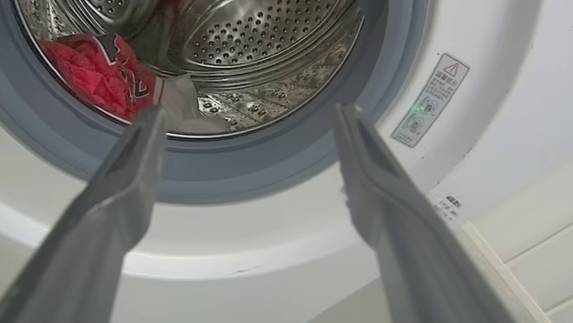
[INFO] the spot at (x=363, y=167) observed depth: 3.3 inches
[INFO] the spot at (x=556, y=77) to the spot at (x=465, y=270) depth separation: 9.9 inches
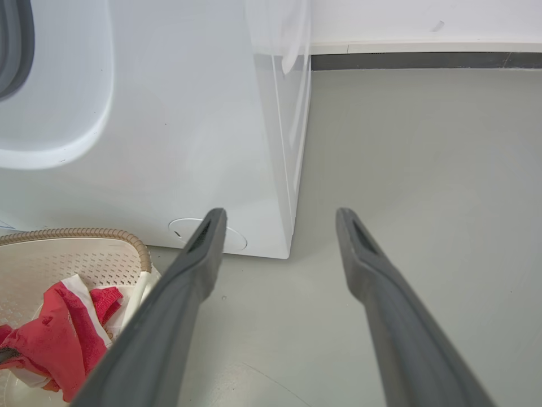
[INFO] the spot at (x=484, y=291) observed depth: 15.7 inches
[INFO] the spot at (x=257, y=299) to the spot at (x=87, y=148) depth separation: 6.5 inches
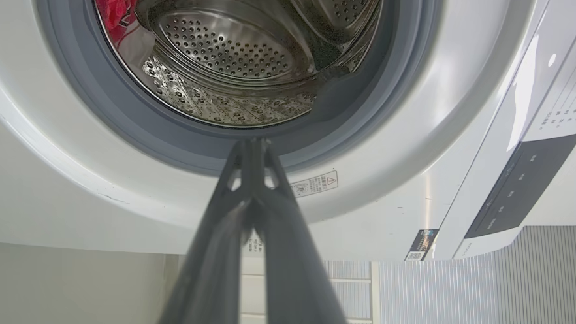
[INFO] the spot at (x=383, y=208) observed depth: 15.3 inches
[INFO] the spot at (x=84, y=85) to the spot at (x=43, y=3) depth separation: 2.0 inches
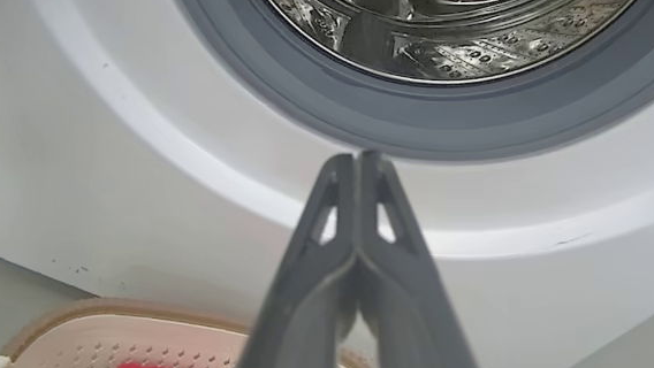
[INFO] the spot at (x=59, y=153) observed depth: 16.9 inches
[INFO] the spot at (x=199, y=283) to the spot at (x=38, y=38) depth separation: 5.8 inches
